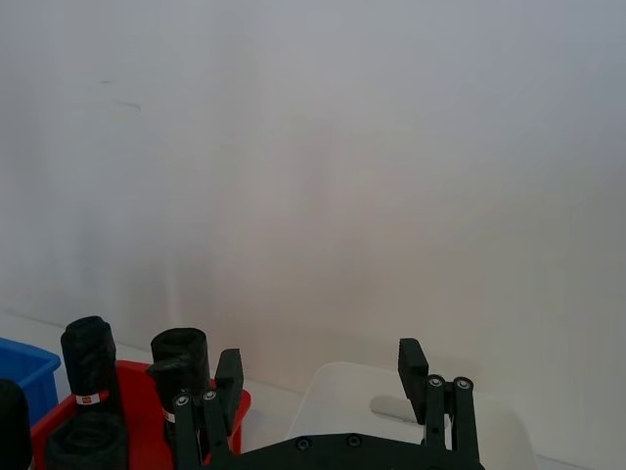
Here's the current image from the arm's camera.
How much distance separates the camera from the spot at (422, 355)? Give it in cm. 14.9
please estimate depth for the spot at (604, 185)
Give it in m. 0.340
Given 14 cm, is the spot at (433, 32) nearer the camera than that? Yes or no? No.
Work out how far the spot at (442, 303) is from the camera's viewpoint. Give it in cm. 42.0
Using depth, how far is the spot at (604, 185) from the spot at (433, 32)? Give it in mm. 204
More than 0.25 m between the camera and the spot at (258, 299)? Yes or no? Yes.
